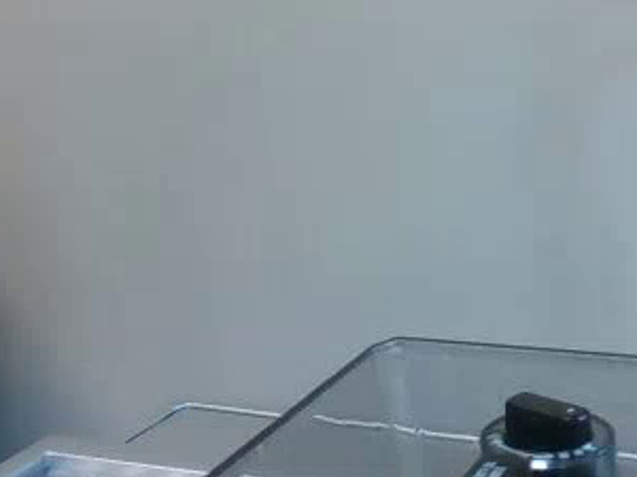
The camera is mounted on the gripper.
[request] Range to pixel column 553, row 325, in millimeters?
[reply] 1169 millimeters
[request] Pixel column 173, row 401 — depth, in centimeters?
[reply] 141.1 centimeters
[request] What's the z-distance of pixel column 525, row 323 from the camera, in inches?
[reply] 46.6 inches
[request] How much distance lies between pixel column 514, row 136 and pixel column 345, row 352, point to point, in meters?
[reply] 0.294 meters
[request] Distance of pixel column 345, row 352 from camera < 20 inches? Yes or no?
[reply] no
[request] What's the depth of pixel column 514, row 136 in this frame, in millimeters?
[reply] 1134 millimeters
